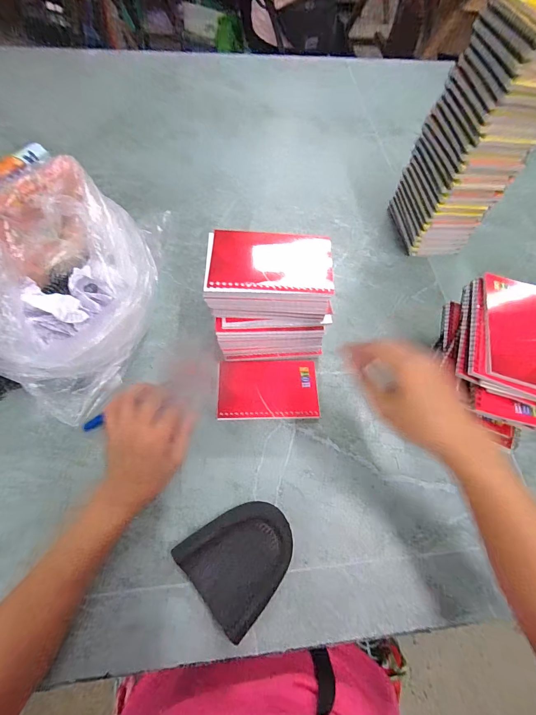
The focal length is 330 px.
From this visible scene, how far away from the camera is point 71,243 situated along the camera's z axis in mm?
493

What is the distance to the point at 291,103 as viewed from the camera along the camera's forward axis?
798mm

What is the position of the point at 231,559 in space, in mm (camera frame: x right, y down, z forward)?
(-37, 204, 328)

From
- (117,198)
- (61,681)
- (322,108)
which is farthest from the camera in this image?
(322,108)

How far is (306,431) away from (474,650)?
1.090 metres

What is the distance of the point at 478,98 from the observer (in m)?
0.403

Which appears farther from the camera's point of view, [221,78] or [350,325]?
[221,78]

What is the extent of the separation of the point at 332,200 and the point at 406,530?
21.95 inches

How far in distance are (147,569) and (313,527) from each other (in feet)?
0.598

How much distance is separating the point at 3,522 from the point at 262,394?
0.315 m

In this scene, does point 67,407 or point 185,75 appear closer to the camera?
point 67,407

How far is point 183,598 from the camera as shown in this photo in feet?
1.088

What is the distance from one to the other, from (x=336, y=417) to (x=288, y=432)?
0.216ft

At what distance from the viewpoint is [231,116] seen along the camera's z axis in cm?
76.3

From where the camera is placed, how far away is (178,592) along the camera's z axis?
13.20 inches

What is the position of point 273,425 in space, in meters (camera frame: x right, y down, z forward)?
(0.008, 0.086, 0.412)

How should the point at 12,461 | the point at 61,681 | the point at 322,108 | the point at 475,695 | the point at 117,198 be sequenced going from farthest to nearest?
the point at 475,695 → the point at 322,108 → the point at 117,198 → the point at 12,461 → the point at 61,681

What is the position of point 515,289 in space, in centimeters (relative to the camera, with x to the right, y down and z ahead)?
(27.1, -7.4, 35.7)

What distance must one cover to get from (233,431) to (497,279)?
13.82 inches

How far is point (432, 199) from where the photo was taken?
488 millimetres

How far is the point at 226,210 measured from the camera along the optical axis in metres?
0.595

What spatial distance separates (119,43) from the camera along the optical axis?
4.496 feet
